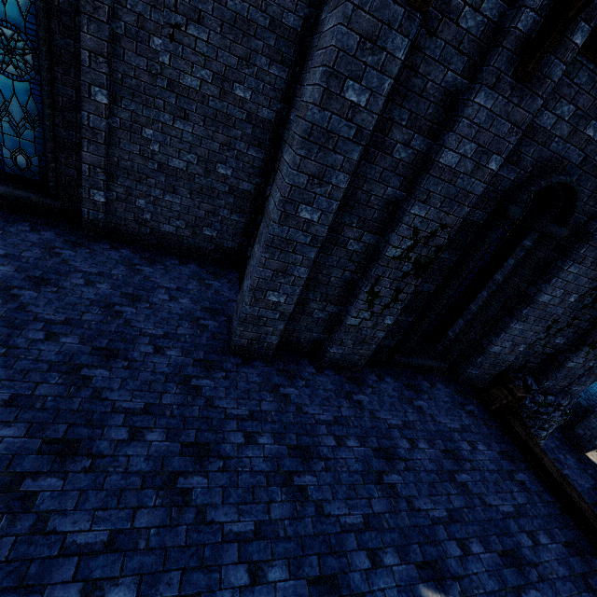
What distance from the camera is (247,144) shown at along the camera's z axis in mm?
6504

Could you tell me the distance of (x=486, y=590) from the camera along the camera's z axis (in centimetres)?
384

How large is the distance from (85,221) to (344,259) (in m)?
5.97

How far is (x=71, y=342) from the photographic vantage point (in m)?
4.55

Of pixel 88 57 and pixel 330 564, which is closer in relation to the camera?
pixel 330 564

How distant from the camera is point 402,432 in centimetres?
551

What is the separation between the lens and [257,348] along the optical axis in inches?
219

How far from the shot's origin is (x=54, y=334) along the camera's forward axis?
4559 mm

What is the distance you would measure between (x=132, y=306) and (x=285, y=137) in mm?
4425

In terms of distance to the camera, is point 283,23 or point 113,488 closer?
point 113,488

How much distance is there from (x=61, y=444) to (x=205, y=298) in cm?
366

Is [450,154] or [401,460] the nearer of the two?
[450,154]

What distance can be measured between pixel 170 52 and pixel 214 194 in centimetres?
259

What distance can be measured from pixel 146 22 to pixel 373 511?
8595mm

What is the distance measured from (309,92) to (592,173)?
496cm

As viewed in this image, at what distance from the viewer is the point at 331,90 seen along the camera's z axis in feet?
11.2

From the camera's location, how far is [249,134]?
641cm

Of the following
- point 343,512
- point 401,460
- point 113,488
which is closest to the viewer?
point 113,488

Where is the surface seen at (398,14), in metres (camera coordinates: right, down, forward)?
(1.05, -2.97, 3.12)

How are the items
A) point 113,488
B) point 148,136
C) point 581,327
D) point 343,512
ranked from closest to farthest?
point 113,488, point 343,512, point 148,136, point 581,327

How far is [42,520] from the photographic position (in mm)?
2895

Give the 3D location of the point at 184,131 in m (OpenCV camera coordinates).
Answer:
(-2.36, -3.44, 6.17)

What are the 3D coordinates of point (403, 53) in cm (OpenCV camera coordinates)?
(117, -274, 334)
